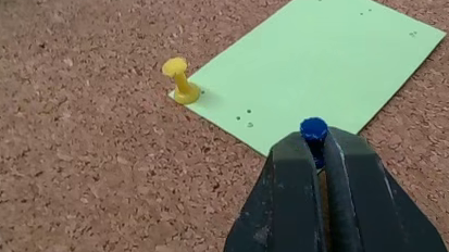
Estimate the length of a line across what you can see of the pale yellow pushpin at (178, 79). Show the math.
True span ≈ 1.4 cm
Opposite edges: (168, 59), (191, 103)
Span in pixels = √((191 − 168)² + (103 − 59)²) = 50 px
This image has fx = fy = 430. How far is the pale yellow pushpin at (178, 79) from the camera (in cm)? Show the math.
Depth = focal length × true span / span in pixels = 430 × 1.4 / 50 = 12.0 cm
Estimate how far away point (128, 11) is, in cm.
15.4
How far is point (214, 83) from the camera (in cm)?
12.7
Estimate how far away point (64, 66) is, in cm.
13.4
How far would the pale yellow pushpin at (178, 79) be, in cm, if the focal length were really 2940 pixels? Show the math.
Depth = focal length × true span / span in pixels = 2940 × 1.4 / 50 = 82.3 cm
